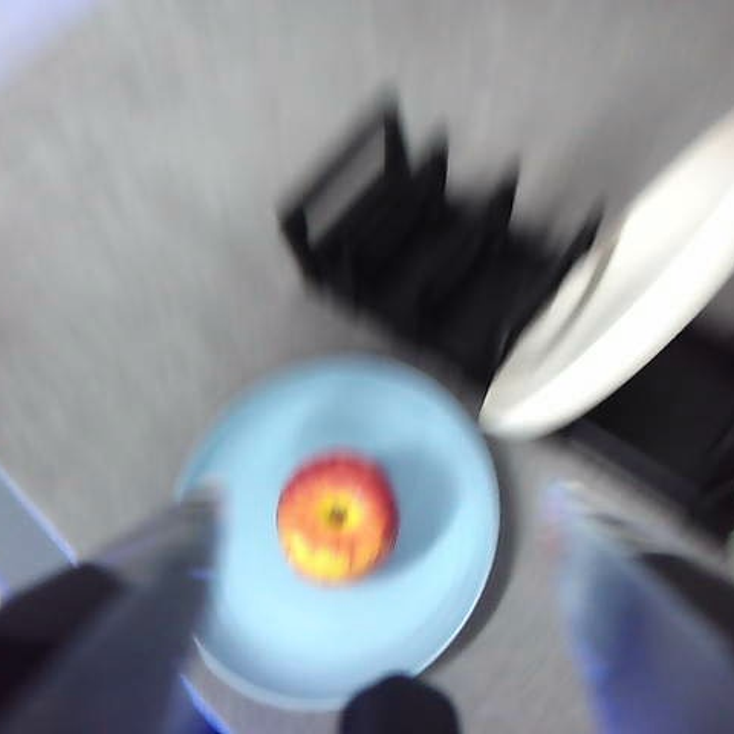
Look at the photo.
jaw tip to the apple distance: 23.5 cm
shift to point the fingers at the blue plate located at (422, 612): 2.0 cm to the right, 19.7 cm down
